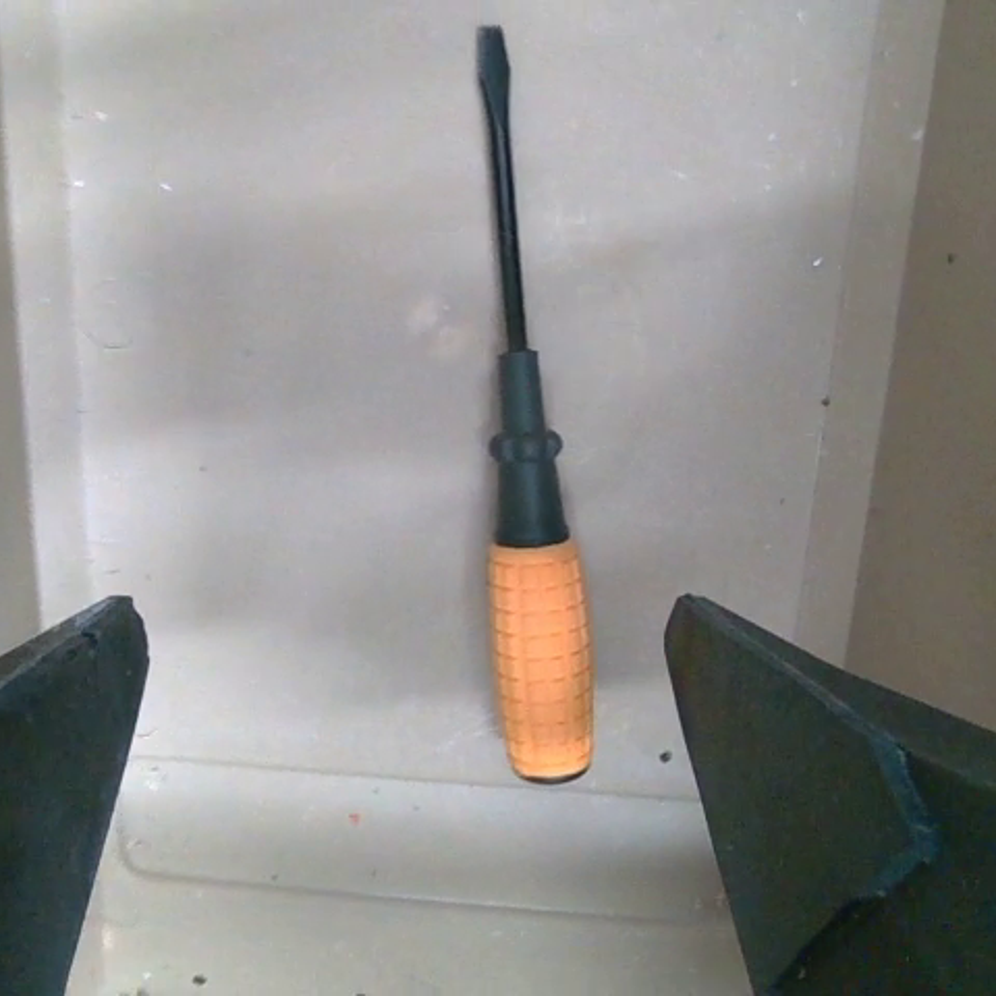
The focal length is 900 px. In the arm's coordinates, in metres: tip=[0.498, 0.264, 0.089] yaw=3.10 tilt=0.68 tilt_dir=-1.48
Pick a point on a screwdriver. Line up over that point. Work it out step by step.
Screwdriver: at (540, 627)
Spot straight below the gripper: (439, 528)
Offset right in the picture ≈ 0.024 m
Offset up in the picture ≈ -0.017 m
Picture right, in the arm's axes = (cos(yaw), sin(yaw)) = (cos(3.10), sin(3.10)) = (-0.999, 0.042)
Picture up, in the arm's axes = (-sin(yaw), cos(yaw)) = (-0.042, -0.999)
Move = offset right × picture right + offset up × picture up = 0.024 × (-0.999, 0.042) + (-0.017) × (-0.042, -0.999) = (-0.023, 0.018) m
New position = tip + move = (0.498, 0.264) + (-0.023, 0.018) = (0.475, 0.282) m
Length of the move = √((-0.023)² + 0.018²) = 0.029 m
Lined up to begin with (within 0.02 m)? 0.029 ≥ 0.02, so no
